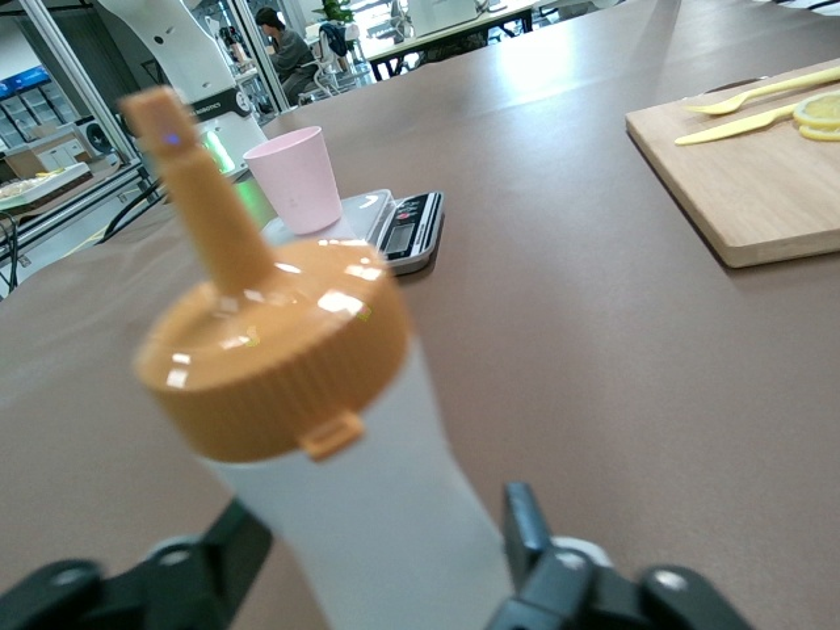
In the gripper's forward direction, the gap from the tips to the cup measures 30.5 centimetres.
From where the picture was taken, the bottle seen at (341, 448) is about 11.6 centimetres away.
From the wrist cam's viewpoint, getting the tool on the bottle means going up.
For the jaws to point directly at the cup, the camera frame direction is up.
